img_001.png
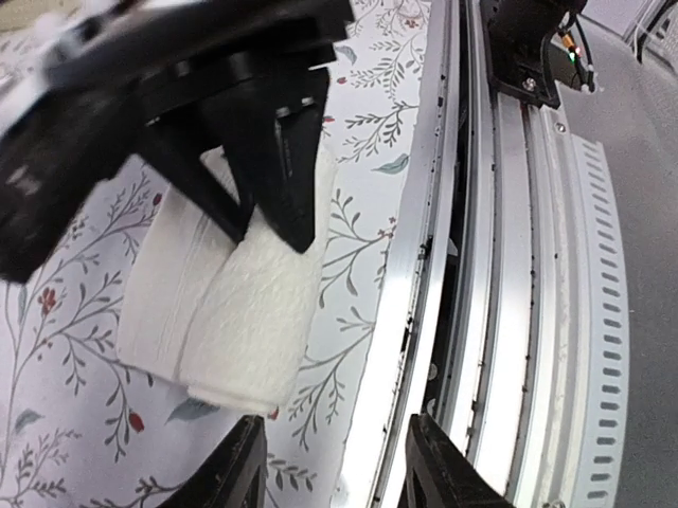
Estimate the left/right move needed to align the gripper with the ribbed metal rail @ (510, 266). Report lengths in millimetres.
103 millimeters right
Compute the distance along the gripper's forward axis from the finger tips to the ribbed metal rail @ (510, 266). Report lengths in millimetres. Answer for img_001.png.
112 millimeters
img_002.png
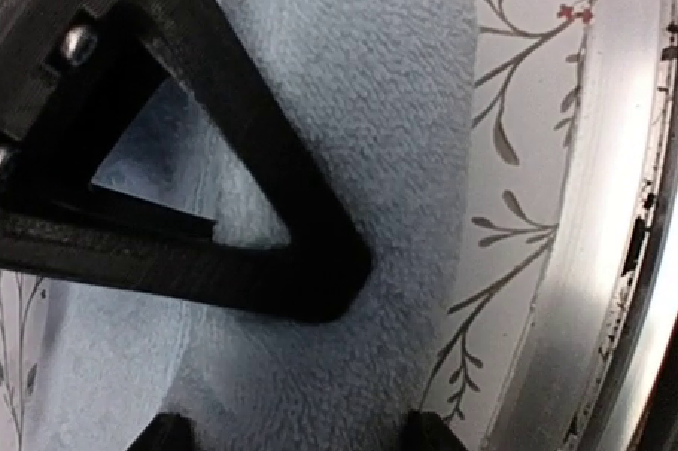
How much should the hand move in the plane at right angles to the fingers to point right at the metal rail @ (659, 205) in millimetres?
90 millimeters right / 37 millimeters up
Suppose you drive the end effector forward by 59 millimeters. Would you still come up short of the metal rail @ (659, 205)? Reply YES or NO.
NO
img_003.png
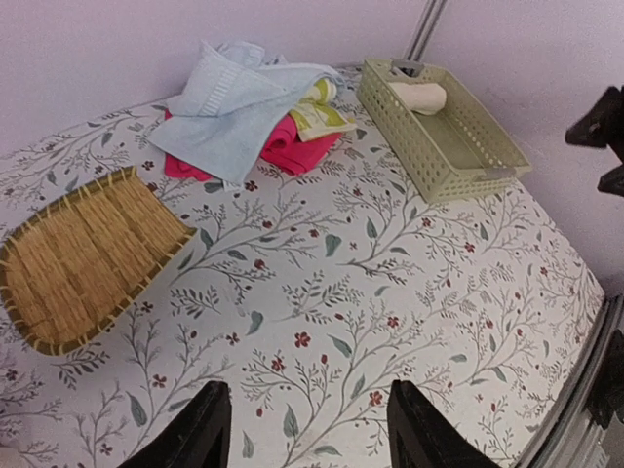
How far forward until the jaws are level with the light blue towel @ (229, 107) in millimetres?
363 millimeters
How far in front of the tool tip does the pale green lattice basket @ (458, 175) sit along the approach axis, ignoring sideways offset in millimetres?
338 millimeters
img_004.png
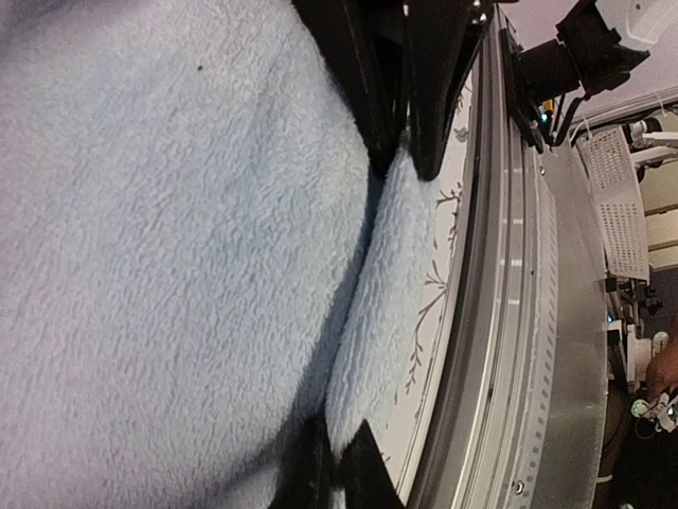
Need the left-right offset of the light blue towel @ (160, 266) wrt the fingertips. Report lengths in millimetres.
37 millimeters left
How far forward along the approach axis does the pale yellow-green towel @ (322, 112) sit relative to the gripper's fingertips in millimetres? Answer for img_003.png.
431 millimeters
